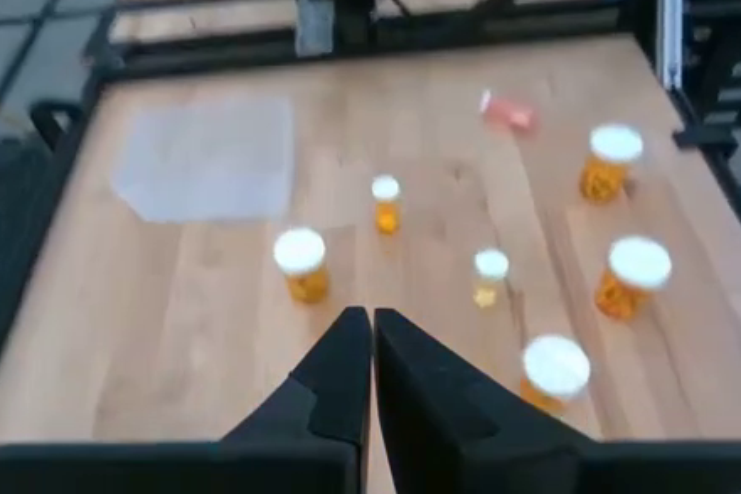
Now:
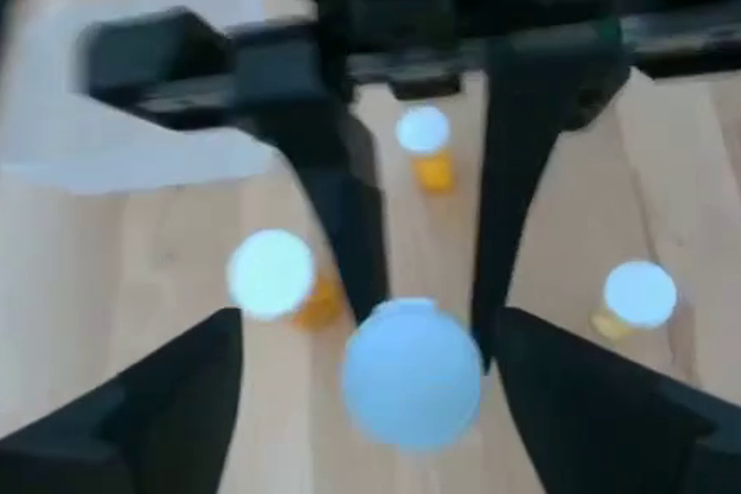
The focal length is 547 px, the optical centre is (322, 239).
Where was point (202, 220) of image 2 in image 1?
[237, 241]
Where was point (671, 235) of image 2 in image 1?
[512, 259]
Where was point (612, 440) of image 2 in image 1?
on the gripper
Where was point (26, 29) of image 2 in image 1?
[109, 121]
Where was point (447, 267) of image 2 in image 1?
[392, 272]
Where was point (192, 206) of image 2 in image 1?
[230, 233]
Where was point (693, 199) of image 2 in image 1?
[523, 243]
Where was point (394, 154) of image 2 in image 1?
[363, 213]
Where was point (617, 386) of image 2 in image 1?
on the gripper
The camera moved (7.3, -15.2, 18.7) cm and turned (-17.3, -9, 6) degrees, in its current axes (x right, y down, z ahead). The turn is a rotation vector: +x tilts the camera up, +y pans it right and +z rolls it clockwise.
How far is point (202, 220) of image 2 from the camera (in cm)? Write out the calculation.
Match in image 1: (237, 241)
Lens distortion: small
Corrected for the turn = (237, 241) rotated by (17.3, 9, -6) degrees = (314, 77)
Disparity in y = 77 - 220 = -143 px
Pixels from centre = 77 - 239 = -162 px
Depth = (focal length * move down - pixels from centre * move ahead) / disparity = (547 * (-15.2) - (-162) * 18.7) / (-143) = (-8314.4 - (-3029.4)) / (-143) = -5285 / (-143) = 37.0 cm
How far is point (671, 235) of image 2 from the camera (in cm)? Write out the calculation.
Match in image 1: (512, 259)
Lens distortion: small
Corrected for the turn = (512, 259) rotated by (17.3, 9, -6) degrees = (618, 58)
Disparity in y = 58 - 235 = -177 px
Pixels from centre = 58 - 239 = -181 px
Depth = (focal length * move down - pixels from centre * move ahead) / disparity = (547 * (-15.2) - (-181) * 18.7) / (-177) = (-8314.4 - (-3384.7)) / (-177) = -4929.7 / (-177) = 27.9 cm
